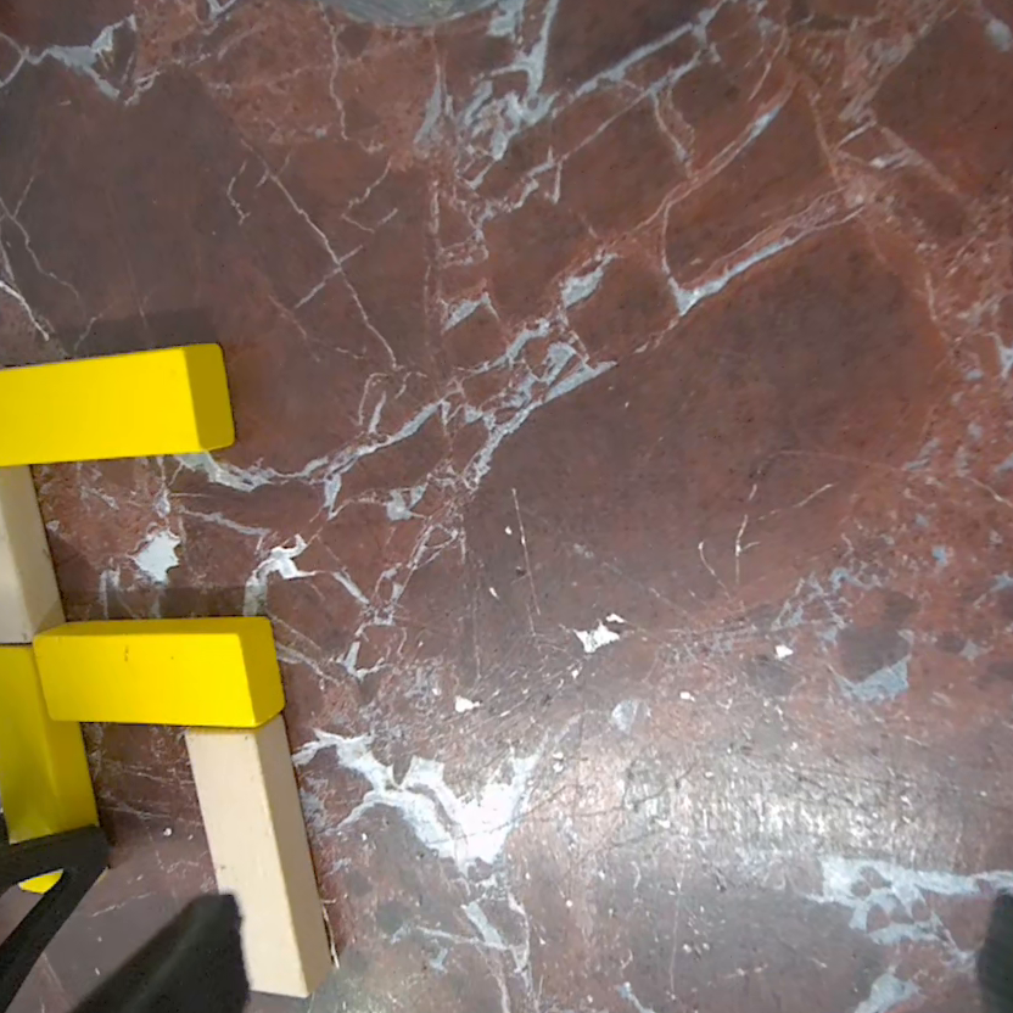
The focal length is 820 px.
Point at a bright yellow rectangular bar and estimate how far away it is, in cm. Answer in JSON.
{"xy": [38, 748], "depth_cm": 29.3}
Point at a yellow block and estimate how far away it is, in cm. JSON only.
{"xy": [143, 403], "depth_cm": 25.1}
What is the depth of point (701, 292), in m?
0.210
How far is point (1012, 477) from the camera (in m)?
0.195
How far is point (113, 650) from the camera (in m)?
0.274
